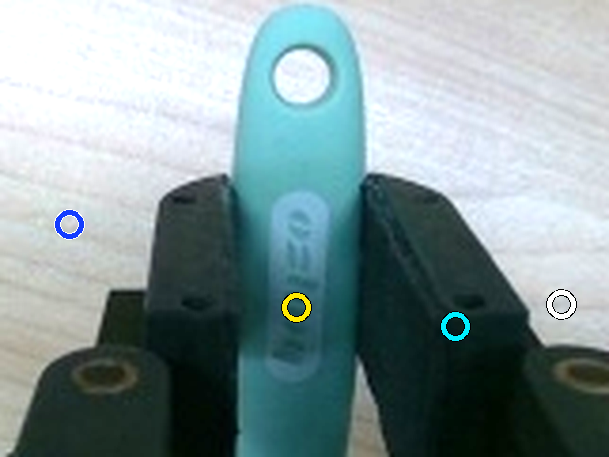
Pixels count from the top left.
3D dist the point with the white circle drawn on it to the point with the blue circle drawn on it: 3.5 inches
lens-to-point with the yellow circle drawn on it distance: 4.2 inches
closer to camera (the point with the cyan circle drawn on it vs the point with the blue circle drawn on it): the point with the cyan circle drawn on it
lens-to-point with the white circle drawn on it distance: 6.0 inches
